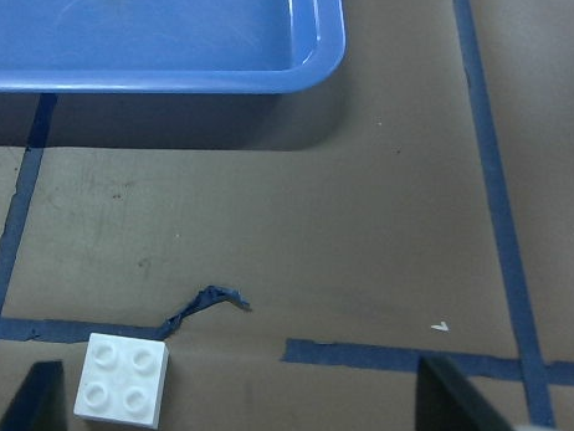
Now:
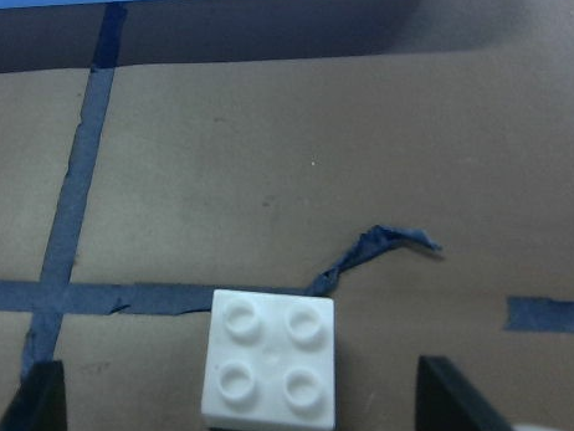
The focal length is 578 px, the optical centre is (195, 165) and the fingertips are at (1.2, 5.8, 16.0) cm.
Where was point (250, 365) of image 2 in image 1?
[106, 384]
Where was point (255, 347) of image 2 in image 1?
[111, 372]
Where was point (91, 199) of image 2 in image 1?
[19, 255]
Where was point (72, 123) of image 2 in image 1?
[9, 193]
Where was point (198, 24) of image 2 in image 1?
[110, 114]
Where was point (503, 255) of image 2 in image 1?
[290, 309]
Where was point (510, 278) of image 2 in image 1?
[290, 326]
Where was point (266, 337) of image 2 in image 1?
[119, 366]
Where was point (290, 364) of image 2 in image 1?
[131, 384]
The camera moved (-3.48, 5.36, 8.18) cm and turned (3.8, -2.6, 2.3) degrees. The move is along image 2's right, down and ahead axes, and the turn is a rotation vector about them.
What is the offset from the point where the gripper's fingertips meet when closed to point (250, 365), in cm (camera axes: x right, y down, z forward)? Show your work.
In image 1: (106, 384)
Lens distortion: small
Corrected for the turn = (106, 384) rotated by (-3.8, 2.6, -2.3) degrees = (140, 431)
Disparity in x = 140 − 250 = -110 px
Pixels from centre = 140 − 195 = -55 px
Depth = (focal length × move right − pixels from centre × move ahead) / disparity = (578 × (-3.48) − (-55) × 8.18) / (-110) = (-2011.44 − (-449.9)) / (-110) = -1561.54 / (-110) = 14.2 cm
Right of the camera = (x − centre x) × depth / focal length = (250 − 195) × 14.2 / 578 = 1.4 cm
Down from the camera = (y − centre y) × depth / focal length = (365 − 165) × 14.2 / 578 = 4.9 cm
From the fingertips = (right, down, depth) − fingertips = (1.4, 4.9, 14.2) − (1.2, 5.8, 16.0) = (0.2, -0.9, -1.8) cm
Would the fingertips close on that exact spot? maybe
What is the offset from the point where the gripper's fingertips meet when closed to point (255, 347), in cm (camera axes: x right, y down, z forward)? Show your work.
In image 1: (111, 372)
Lens distortion: small
Corrected for the turn = (111, 372) rotated by (-3.8, 2.6, -2.3) degrees = (145, 418)
Disparity in x = 145 − 255 = -110 px
Pixels from centre = 145 − 195 = -50 px
Depth = (focal length × move right − pixels from centre × move ahead) / disparity = (578 × (-3.48) − (-50) × 8.18) / (-110) = (-2011.44 − (-409)) / (-110) = -1602.44 / (-110) = 14.6 cm
Right of the camera = (x − centre x) × depth / focal length = (255 − 195) × 14.6 / 578 = 1.5 cm
Down from the camera = (y − centre y) × depth / focal length = (347 − 165) × 14.6 / 578 = 4.6 cm
From the fingertips = (right, down, depth) − fingertips = (1.5, 4.6, 14.6) − (1.2, 5.8, 16.0) = (0.3, -1.2, -1.4) cm
Would the fingertips close on that exact spot? maybe
